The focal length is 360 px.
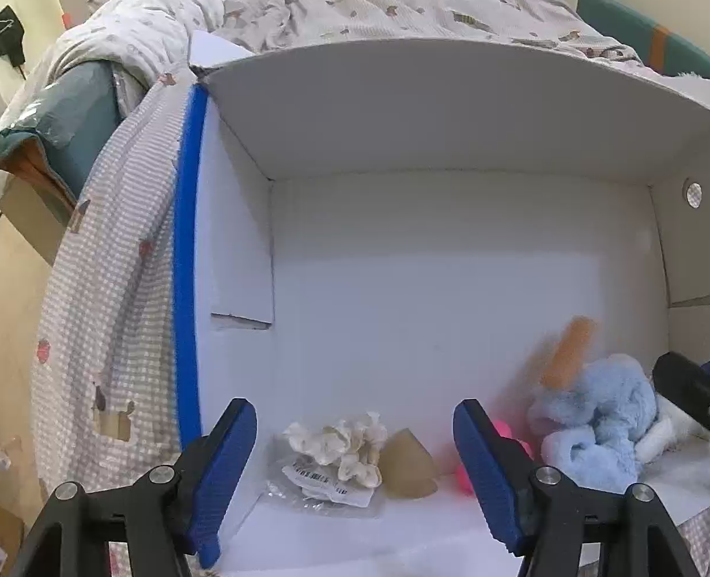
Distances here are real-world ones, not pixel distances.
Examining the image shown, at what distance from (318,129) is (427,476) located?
21.3 cm

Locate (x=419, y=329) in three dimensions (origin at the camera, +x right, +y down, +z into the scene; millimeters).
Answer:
(42, 26, 225)

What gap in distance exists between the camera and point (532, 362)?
21.5cm

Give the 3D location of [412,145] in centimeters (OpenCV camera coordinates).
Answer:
(3.6, -9.0, 20.9)

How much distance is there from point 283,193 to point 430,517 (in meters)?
0.229

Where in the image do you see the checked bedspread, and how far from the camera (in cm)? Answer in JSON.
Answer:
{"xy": [111, 285], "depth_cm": 26.8}

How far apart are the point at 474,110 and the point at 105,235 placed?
32.9cm

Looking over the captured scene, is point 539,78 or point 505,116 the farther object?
point 505,116

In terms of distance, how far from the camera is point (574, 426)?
0.543ft

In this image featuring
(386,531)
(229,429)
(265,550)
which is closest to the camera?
(229,429)

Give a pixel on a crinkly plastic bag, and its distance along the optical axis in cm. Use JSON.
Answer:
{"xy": [324, 488], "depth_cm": 18.0}

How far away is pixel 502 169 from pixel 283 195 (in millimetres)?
161

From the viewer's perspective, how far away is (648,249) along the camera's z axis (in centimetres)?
21.6

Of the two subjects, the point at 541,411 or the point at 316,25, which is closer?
the point at 541,411

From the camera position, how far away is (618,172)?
8.33 inches

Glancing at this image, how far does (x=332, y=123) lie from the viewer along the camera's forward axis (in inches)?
7.30

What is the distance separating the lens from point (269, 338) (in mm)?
226

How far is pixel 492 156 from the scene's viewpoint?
21.7cm

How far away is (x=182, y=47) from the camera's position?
0.499m
